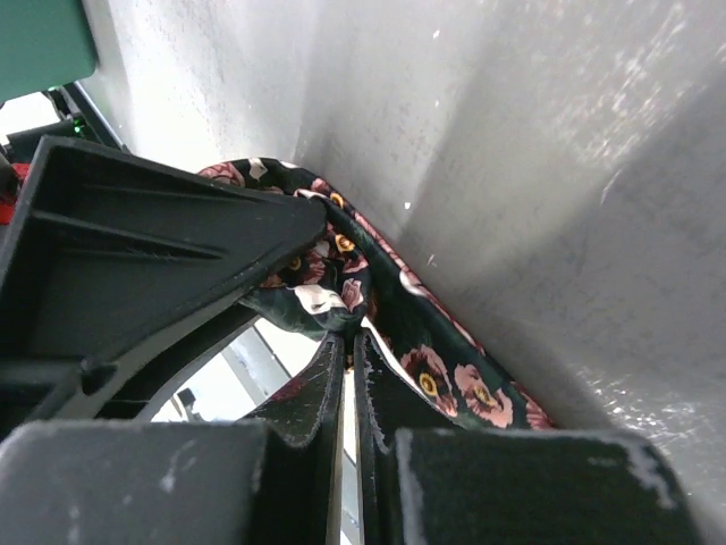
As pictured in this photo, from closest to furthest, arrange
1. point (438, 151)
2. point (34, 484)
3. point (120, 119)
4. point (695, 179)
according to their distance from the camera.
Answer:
1. point (34, 484)
2. point (695, 179)
3. point (438, 151)
4. point (120, 119)

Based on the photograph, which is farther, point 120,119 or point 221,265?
point 120,119

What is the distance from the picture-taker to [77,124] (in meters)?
0.385

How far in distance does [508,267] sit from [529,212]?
16 mm

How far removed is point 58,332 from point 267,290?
2.18 inches

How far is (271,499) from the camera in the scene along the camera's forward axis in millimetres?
33

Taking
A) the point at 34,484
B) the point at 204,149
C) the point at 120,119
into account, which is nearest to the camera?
the point at 34,484

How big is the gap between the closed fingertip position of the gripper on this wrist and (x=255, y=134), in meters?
0.087

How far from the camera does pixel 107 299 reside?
0.115 m

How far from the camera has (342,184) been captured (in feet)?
0.464

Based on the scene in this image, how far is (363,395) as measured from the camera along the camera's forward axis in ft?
0.297

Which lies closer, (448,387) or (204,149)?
(448,387)

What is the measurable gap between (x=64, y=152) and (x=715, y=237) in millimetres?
148

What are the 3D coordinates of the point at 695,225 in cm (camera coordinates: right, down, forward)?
(5.3, -0.8, 6.9)

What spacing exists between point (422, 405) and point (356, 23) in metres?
0.089

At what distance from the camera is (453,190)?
106 millimetres

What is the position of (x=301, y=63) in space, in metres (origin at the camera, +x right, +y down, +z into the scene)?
(-0.018, -0.063, 0.130)

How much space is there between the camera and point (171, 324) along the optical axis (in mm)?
113

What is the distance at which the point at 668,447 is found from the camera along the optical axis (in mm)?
91

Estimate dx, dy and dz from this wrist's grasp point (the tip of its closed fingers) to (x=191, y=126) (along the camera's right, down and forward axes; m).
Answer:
(-0.083, -0.096, 0.074)

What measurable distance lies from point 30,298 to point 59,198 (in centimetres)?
2.9

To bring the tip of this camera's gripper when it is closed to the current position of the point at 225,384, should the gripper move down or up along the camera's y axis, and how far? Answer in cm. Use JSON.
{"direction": "down", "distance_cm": 9.0}

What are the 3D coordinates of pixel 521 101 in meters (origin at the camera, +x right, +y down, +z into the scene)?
(0.030, -0.033, 0.083)

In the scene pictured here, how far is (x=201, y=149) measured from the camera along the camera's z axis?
22.5 centimetres

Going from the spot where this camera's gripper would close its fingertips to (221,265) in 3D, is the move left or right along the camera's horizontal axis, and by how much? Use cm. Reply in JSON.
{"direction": "left", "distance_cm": 3.6}

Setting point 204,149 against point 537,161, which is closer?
point 537,161
